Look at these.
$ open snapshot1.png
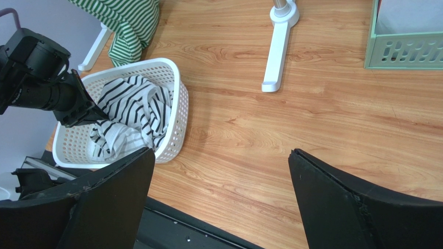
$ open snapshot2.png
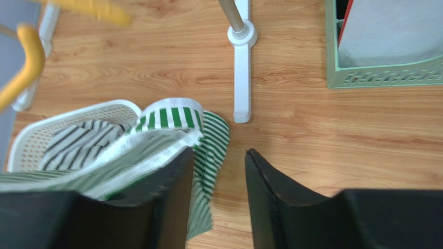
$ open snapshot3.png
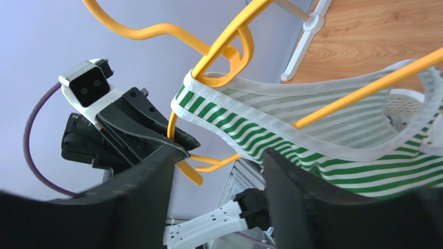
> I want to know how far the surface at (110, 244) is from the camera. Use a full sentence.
The surface at (110, 244) appears at a camera distance of 6.2 cm.
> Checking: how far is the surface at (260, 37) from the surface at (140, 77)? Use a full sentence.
Taking depth into account, the surface at (260, 37) and the surface at (140, 77) are 41.7 cm apart.
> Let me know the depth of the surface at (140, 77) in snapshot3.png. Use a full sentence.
The range from the camera to the surface at (140, 77) in snapshot3.png is 69.5 cm.
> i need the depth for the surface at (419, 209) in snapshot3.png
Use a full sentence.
The z-distance from the camera to the surface at (419, 209) in snapshot3.png is 3.3 cm.
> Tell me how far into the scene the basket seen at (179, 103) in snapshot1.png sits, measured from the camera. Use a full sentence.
The camera sees the basket seen at (179, 103) in snapshot1.png at a depth of 49.0 cm.
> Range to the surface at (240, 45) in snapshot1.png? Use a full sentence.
The z-distance from the camera to the surface at (240, 45) in snapshot1.png is 54.8 cm.
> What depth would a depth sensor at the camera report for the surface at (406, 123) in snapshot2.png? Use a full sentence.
Looking through the camera, the surface at (406, 123) in snapshot2.png is about 39.3 cm away.
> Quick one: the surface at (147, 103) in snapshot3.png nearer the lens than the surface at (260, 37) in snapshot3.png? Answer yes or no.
yes
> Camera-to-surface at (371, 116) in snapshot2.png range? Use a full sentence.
The distance between the lens and the surface at (371, 116) in snapshot2.png is 41.0 cm.
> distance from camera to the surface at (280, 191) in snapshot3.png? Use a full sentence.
The estimated depth of the surface at (280, 191) in snapshot3.png from the camera is 9.6 cm.
